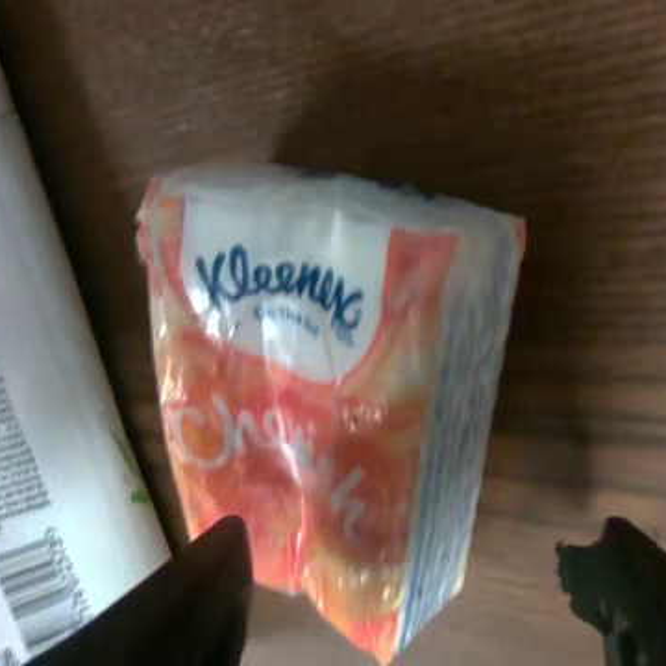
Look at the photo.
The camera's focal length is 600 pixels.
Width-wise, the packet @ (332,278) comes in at 5.5 centimeters.
